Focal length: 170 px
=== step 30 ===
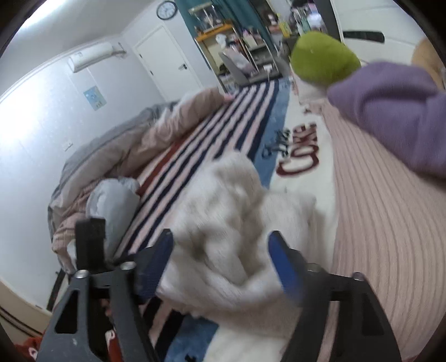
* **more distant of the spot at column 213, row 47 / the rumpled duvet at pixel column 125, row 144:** The spot at column 213, row 47.
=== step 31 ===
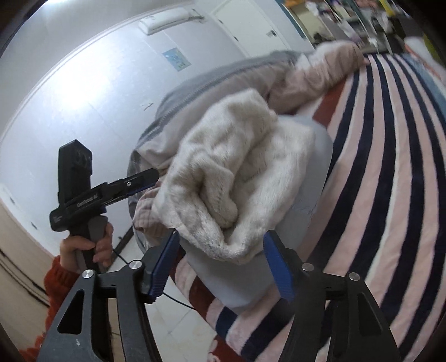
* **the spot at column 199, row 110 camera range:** 375 mm.
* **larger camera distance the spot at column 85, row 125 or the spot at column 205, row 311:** The spot at column 85, row 125.
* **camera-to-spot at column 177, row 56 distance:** 2010 mm.
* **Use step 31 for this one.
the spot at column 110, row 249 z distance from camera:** 160 mm.
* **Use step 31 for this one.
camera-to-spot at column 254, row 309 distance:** 198 mm.
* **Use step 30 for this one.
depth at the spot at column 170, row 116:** 839 mm.
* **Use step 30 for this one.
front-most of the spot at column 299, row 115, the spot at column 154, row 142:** The spot at column 299, row 115.
